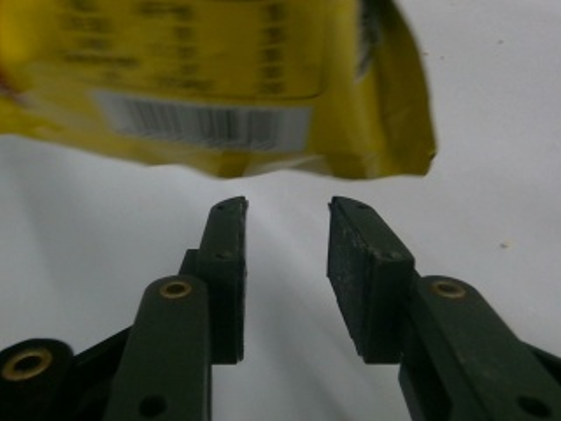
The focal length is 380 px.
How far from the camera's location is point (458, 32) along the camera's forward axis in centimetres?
22.5

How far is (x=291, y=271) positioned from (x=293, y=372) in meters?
0.04

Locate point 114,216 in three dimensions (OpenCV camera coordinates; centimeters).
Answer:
(-7.9, 0.3, 17.6)

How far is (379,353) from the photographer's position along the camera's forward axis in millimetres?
80

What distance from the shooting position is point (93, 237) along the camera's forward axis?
0.17m

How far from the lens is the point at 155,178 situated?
0.19m

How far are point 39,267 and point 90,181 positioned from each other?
5.1 centimetres

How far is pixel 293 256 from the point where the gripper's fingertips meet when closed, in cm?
4.0

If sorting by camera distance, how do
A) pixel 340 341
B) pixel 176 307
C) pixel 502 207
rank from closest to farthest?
1. pixel 176 307
2. pixel 340 341
3. pixel 502 207

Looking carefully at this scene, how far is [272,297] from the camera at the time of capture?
14.1 centimetres

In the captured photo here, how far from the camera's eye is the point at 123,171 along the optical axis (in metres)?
0.19

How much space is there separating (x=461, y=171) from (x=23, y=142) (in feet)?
0.78

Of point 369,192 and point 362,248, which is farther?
point 369,192

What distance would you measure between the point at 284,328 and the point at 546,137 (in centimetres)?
13.9

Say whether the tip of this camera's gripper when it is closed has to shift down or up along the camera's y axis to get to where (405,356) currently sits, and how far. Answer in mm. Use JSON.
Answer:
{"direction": "down", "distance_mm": 22}

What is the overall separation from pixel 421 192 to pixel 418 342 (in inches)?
4.00

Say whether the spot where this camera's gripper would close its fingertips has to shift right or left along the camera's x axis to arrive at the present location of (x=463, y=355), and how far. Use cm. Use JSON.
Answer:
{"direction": "right", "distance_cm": 2.4}

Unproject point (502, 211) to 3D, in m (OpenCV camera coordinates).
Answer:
(0.085, 0.000, 0.151)

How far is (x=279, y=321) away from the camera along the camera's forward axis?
13.6 cm

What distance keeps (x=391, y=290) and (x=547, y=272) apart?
3.58 inches

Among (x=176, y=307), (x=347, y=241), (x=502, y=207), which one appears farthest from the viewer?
(x=502, y=207)

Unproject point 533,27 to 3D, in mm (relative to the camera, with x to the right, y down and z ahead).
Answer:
(140, -101, 218)

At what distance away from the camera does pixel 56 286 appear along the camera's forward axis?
0.515 ft

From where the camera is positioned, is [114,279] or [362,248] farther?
[114,279]

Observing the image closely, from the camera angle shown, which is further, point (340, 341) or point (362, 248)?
point (340, 341)

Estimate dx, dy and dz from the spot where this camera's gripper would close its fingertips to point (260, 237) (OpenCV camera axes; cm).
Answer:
(-1.1, 0.5, 4.6)

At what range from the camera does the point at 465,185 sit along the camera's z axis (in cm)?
16.0
